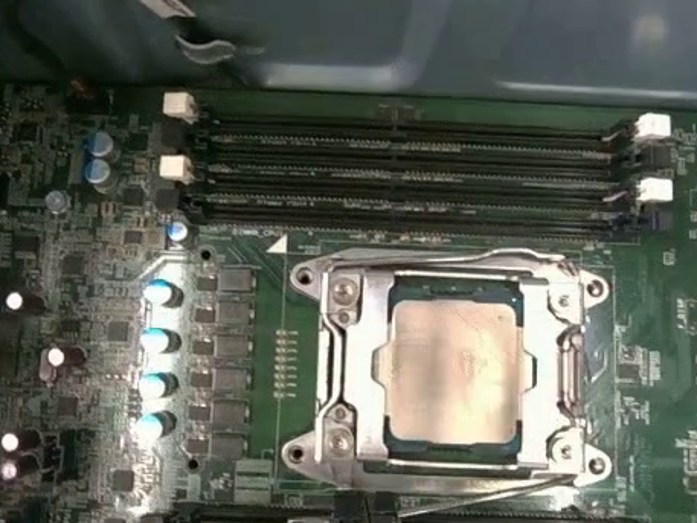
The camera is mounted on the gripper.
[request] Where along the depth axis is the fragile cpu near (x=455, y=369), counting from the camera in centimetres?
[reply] 18.4 cm
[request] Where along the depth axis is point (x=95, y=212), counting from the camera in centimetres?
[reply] 19.4 cm
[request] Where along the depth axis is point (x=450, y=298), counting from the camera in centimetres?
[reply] 19.1 cm
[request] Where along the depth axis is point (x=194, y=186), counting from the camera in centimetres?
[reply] 18.8 cm
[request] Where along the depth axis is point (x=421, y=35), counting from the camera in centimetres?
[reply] 17.6 cm
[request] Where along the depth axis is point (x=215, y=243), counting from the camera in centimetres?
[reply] 19.5 cm
